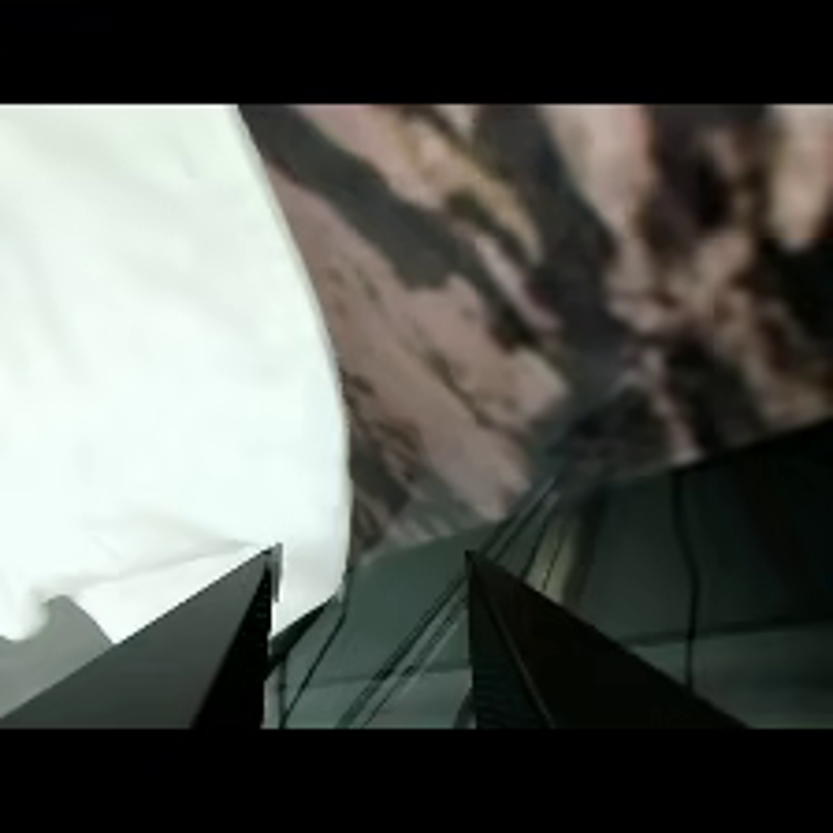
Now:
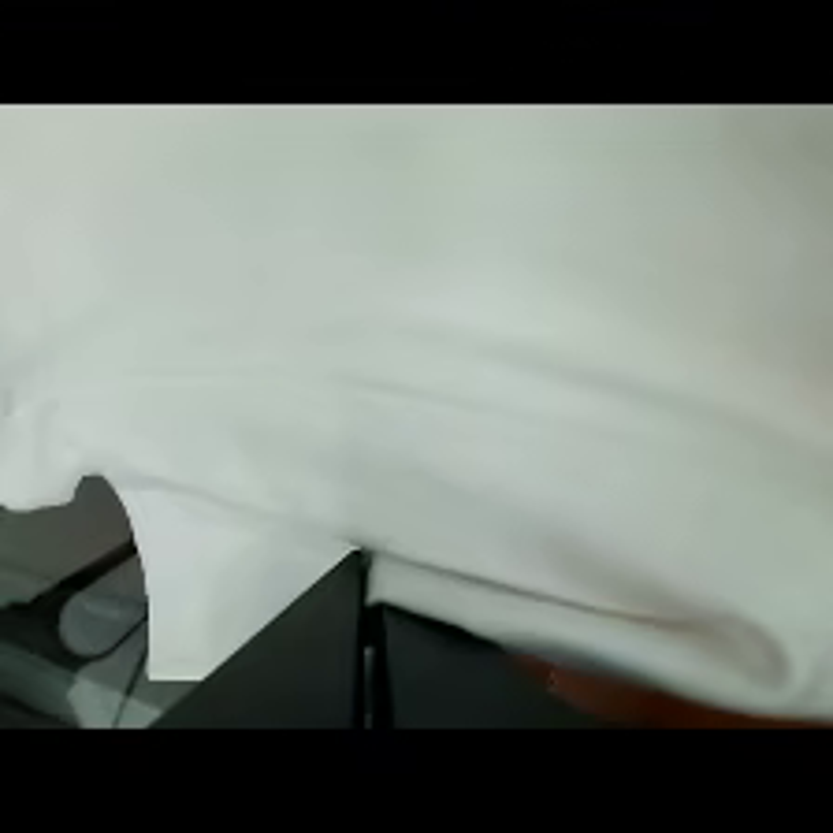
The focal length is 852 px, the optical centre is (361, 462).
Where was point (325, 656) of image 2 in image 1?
on the gripper
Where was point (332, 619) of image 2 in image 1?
on the gripper
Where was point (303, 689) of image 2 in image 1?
on the gripper
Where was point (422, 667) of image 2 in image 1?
on the gripper
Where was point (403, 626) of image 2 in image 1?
on the gripper
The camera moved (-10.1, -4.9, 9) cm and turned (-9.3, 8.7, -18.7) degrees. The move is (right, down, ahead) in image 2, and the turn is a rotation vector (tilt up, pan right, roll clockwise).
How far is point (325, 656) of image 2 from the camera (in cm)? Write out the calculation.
Match in image 1: it moves with the camera, so can't triangulate
Estimated depth: about 14.4 cm
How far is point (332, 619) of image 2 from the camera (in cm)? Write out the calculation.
Match in image 1: it moves with the camera, so can't triangulate
Estimated depth: about 15.9 cm
